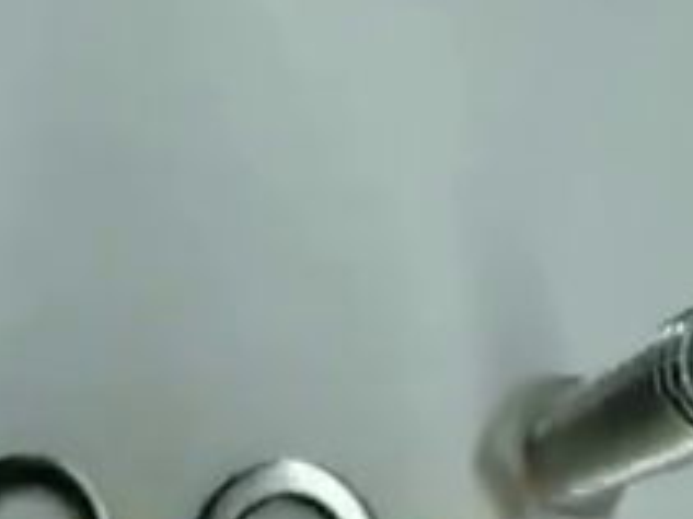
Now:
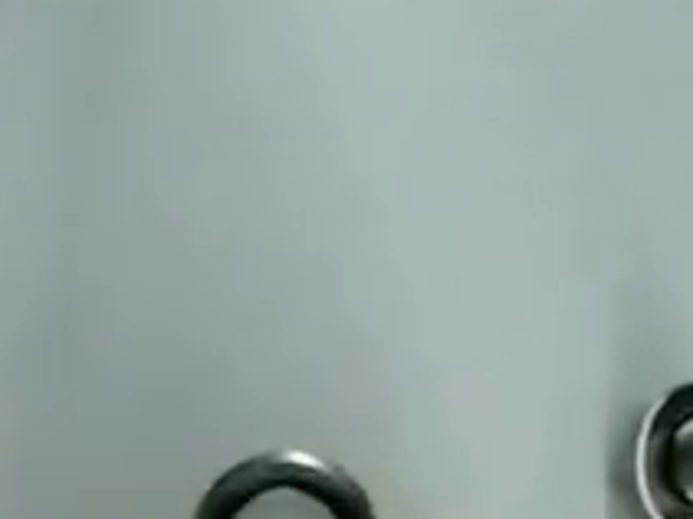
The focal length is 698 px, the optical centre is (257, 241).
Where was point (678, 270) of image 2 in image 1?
[564, 245]
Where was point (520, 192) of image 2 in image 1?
[379, 162]
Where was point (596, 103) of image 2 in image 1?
[474, 66]
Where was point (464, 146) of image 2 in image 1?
[319, 115]
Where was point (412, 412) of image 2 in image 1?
[244, 403]
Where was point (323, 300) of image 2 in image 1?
[153, 283]
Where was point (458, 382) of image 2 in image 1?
[297, 371]
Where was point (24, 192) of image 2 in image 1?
out of view
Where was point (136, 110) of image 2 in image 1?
out of view
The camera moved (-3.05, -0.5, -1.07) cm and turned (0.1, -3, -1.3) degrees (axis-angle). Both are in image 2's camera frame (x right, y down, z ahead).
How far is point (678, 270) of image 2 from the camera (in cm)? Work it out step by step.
Same point in image 1: (564, 245)
Lens distortion: too large to triangulate
Depth by eye ~ 15.9 cm
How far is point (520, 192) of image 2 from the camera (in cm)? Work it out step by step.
Same point in image 1: (379, 162)
Lens distortion: too large to triangulate
Depth by eye ~ 17.2 cm
